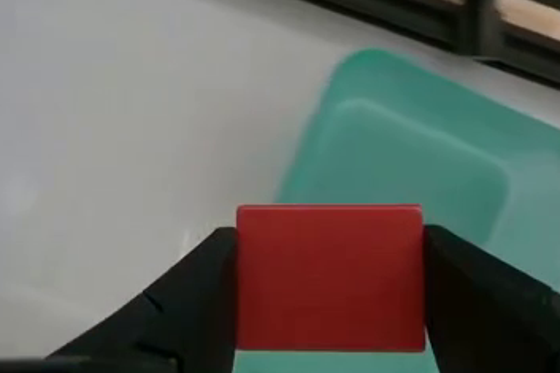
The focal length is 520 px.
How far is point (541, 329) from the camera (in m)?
0.064
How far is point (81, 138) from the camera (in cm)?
29.8
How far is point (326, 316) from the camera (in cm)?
10.3
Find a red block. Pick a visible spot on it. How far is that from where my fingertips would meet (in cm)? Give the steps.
Where the fingertips would meet: at (342, 253), depth: about 10.9 cm
Red block: at (332, 297), depth: about 10.4 cm
Forward = object depth - fingertip depth = 10.4 - 10.9 = -0.5 cm
Right of the fingertips: about -0.2 cm
Down from the fingertips: about 0.8 cm
Total distance = sqrt(forward^2 + right^2 + down^2) = sqrt((-0.5)^2 + (-0.2)^2 + 0.8^2) = 1.0 cm
